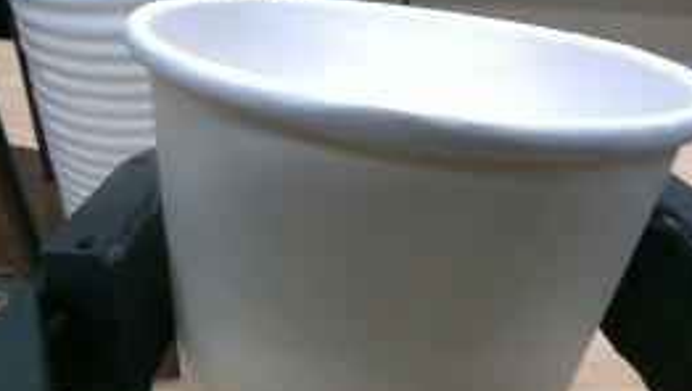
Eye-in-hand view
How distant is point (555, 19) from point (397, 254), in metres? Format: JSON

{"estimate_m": 1.466}

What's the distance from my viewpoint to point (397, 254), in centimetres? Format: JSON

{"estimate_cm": 5.4}

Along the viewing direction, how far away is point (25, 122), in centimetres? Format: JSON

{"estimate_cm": 31.2}

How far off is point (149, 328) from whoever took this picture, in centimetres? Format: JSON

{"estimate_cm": 7.5}

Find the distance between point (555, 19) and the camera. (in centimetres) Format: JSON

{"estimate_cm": 136.3}

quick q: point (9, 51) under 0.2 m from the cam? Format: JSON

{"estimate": false}

